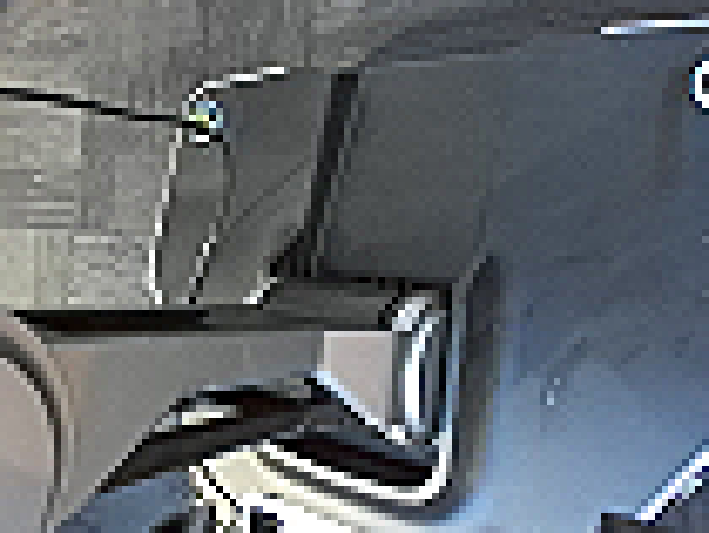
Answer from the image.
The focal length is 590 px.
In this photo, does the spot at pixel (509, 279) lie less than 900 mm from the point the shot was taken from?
Yes
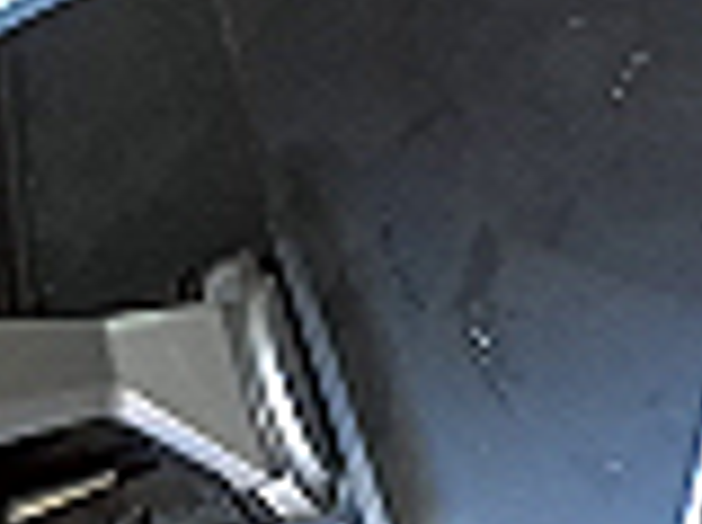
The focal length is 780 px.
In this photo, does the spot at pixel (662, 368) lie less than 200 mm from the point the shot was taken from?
No
